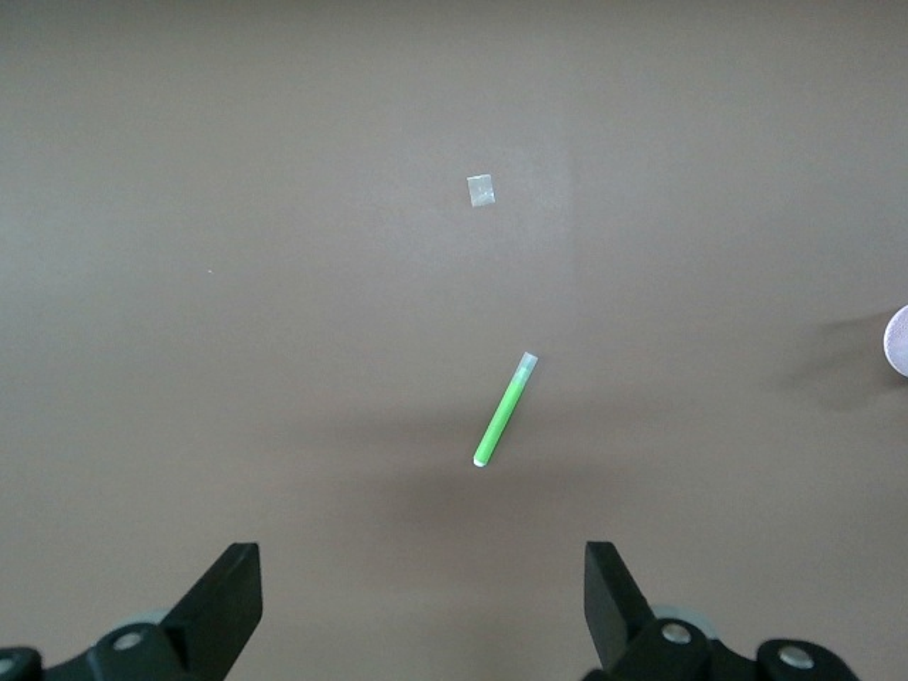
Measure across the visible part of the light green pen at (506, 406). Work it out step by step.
Real span ≈ 13.3 cm
Edge pixels: (477, 466), (532, 354)
Span in the image = √((532 - 477)² + (466 - 354)²) = 125 px
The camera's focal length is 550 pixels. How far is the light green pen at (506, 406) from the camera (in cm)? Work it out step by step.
Distance = focal length · real span / span in the image = 550 · 13.3 / 125 = 58.5 cm
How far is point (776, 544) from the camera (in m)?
0.581
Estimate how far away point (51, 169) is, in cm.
58.4
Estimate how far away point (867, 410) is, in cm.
56.0
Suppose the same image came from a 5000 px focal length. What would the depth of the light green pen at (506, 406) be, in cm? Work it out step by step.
Distance = focal length · real span / span in the image = 5000 · 13.3 / 125 = 532.0 cm
